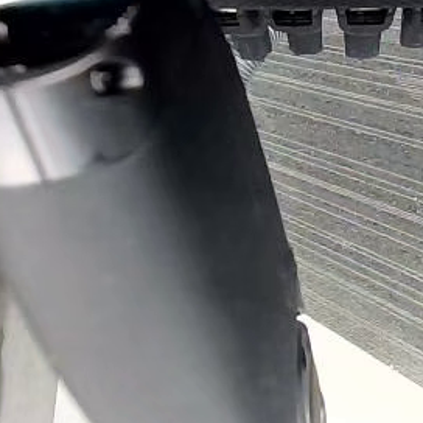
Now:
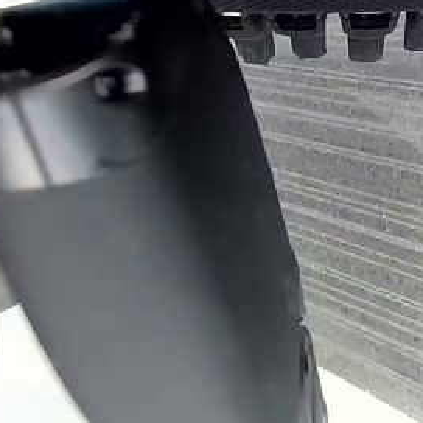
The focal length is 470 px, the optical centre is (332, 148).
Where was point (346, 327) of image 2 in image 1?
[372, 303]
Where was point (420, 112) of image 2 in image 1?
out of view
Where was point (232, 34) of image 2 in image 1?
on the gripper
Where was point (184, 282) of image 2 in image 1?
on the gripper
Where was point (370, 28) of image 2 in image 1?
on the gripper
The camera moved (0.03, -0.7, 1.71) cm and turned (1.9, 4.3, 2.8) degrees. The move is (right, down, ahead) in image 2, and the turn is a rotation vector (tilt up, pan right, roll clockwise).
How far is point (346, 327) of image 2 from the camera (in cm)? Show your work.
Match in image 1: (372, 303)
Lens distortion: small
Without the rotation = (372, 303) rotated by (-1.9, -4.3, -2.8) degrees = (345, 318)
Parallax in y = 318 − 327 = -9 px, too small to triangulate
Depth ≈ 78.2 cm
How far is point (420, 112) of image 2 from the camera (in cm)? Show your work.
Match in image 1: out of view, so can't triangulate
Depth ≈ 70.6 cm
